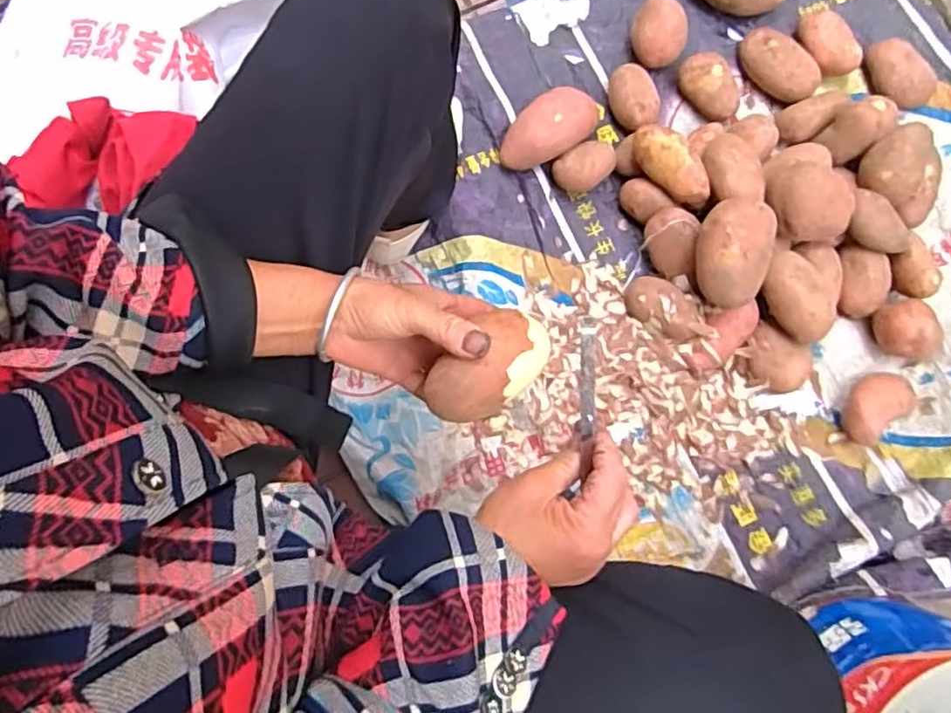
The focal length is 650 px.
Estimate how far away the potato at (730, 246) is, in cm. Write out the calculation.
Edge pixels: (734, 197), (734, 308)
Physical span: about 13.0 cm
Span in pixels = 308 - 197 = 111 px
Depth = focal length * physical span / span in pixels = 650 * 13.0 / 111 = 76.1 cm
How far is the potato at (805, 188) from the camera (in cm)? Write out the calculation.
Edge pixels: (810, 143), (810, 243)
Physical span: about 12.0 cm
Span in pixels = 243 - 143 = 100 px
Depth = focal length * physical span / span in pixels = 650 * 12.0 / 100 = 78.0 cm
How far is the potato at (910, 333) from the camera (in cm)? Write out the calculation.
Edge pixels: (870, 329), (942, 329)
Physical span: about 8.8 cm
Span in pixels = 942 - 870 = 72 px
Depth = focal length * physical span / span in pixels = 650 * 8.8 / 72 = 79.4 cm
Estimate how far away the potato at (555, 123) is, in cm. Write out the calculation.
Edge pixels: (500, 160), (593, 99)
Physical span: about 14.8 cm
Span in pixels = sqrt((593 - 500)^2 + (160 - 99)^2) = 111 px
Depth = focal length * physical span / span in pixels = 650 * 14.8 / 111 = 86.7 cm
